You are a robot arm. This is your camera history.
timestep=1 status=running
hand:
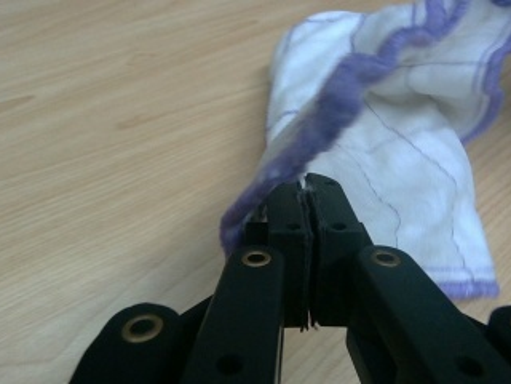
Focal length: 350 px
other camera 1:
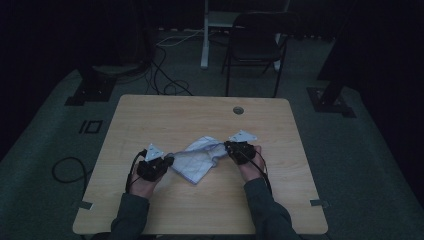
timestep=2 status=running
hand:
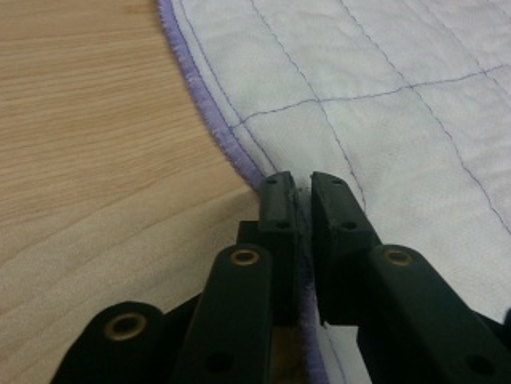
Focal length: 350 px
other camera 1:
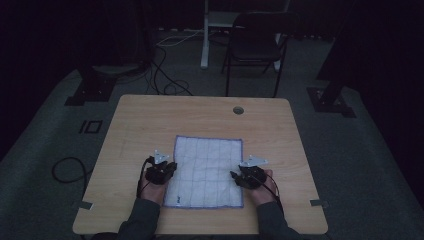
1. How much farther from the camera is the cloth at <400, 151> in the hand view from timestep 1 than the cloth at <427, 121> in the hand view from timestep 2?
1.4in
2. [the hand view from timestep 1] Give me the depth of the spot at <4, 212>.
7.0in
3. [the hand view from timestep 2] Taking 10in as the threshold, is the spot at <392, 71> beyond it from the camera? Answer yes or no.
no
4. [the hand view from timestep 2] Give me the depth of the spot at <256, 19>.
6.3in
